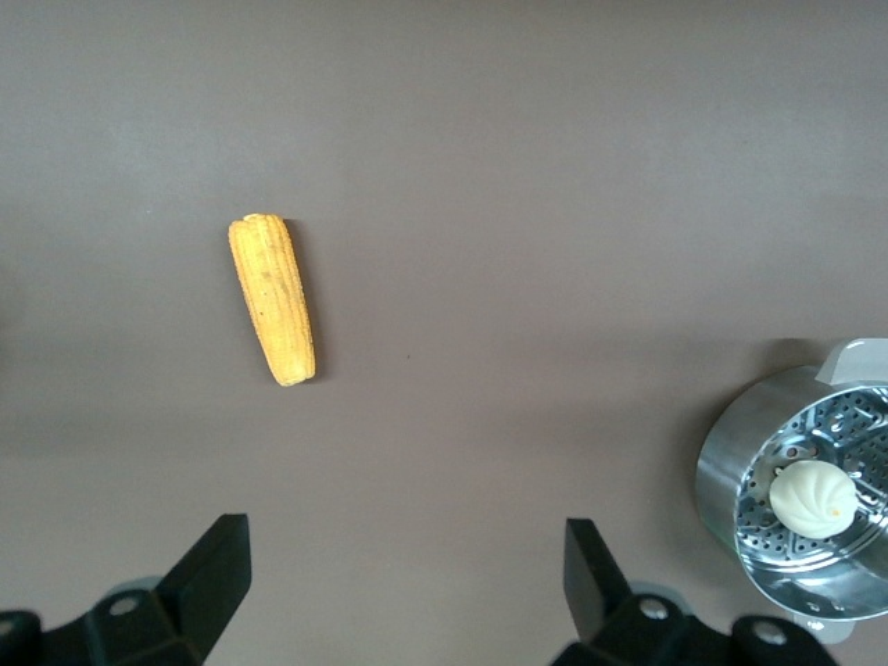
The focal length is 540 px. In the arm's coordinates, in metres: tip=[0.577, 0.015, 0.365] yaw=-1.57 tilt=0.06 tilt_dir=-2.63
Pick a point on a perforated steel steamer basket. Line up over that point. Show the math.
Perforated steel steamer basket: at (734, 472)
Where the gripper would land: (422, 335)
Error right in the image ≈ 0.285 m
Error up in the image ≈ -0.124 m
Image right, in the arm's axes = (cos(yaw), sin(yaw)) = (cos(-1.57), sin(-1.57)) = (0.001, -1.000)
Image up, in the arm's axes = (-sin(yaw), cos(yaw)) = (1.000, 0.001)
Move = error right × image right + error up × image up = 0.285 × (0.001, -1.000) + (-0.124) × (1.000, 0.001) = (-0.124, -0.285) m
Goal = tip + move = (0.577, 0.015) + (-0.124, -0.285) = (0.453, -0.270) m
Length of the move = √((-0.124)² + (-0.285)²) = 0.311 m
Lined up before the move (within 0.02 m)? 0.311 ≥ 0.02, so no
